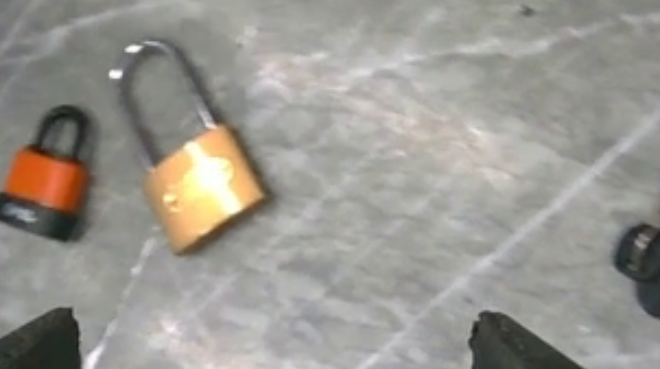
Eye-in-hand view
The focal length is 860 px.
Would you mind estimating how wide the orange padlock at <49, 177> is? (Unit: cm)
Approx. 4.1 centimetres

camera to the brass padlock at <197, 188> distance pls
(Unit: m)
Approx. 0.429 metres

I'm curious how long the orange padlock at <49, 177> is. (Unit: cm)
Approx. 7.2 centimetres

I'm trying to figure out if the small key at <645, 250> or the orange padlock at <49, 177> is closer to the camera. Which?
The small key

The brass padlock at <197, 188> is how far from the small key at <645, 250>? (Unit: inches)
Approx. 8.3 inches

